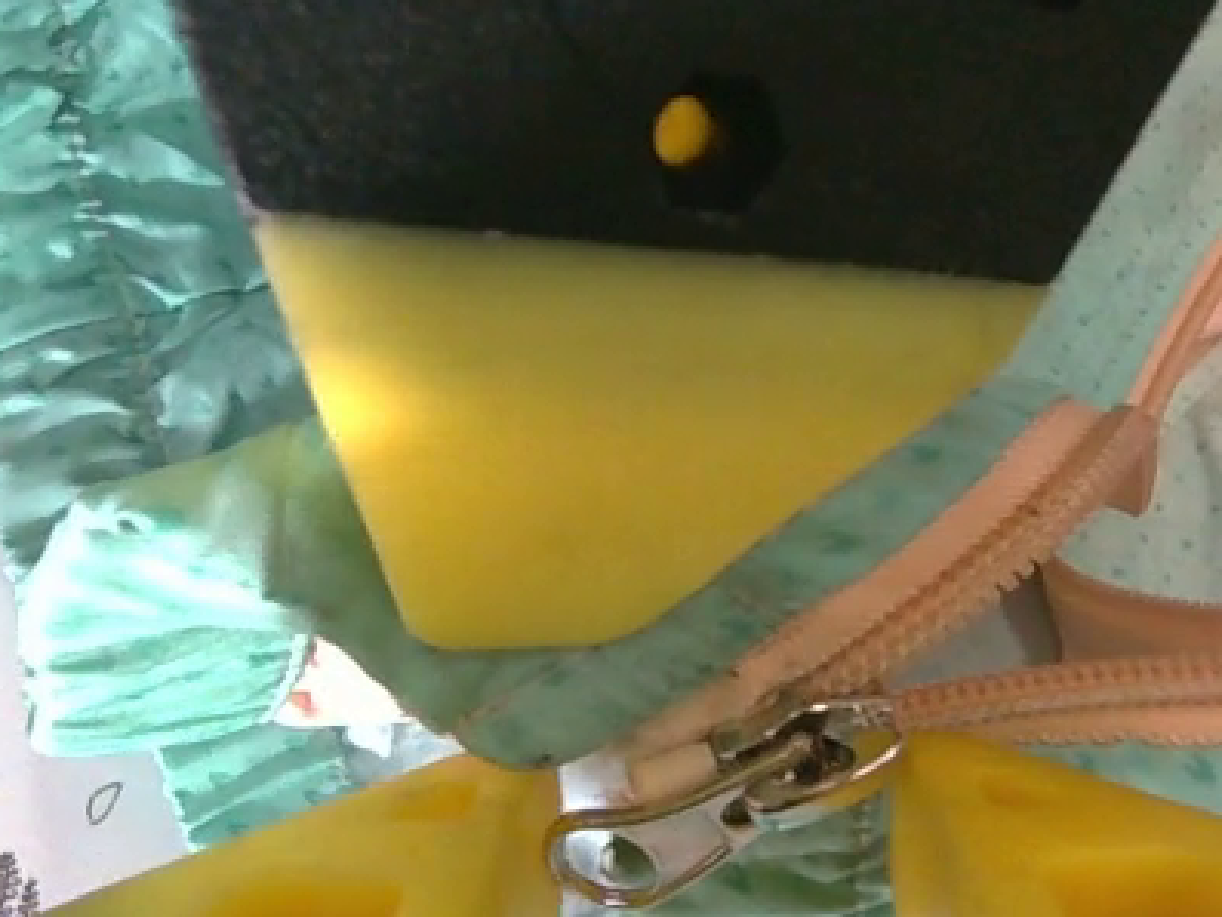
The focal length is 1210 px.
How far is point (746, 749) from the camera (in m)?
0.082
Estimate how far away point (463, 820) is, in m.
0.076
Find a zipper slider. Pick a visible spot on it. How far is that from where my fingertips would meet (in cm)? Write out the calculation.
Where the fingertips would meet: at (729, 795), depth: about 9.3 cm
Zipper slider: at (783, 761), depth: about 8.3 cm
Forward = object depth - fingertip depth = 8.3 - 9.3 = -1.0 cm
Right of the fingertips: about 0.4 cm
Down from the fingertips: about -0.6 cm
Distance = sqrt(forward^2 + right^2 + down^2) = sqrt((-1.0)^2 + 0.4^2 + (-0.6)^2) = 1.2 cm
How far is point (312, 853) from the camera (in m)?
0.072
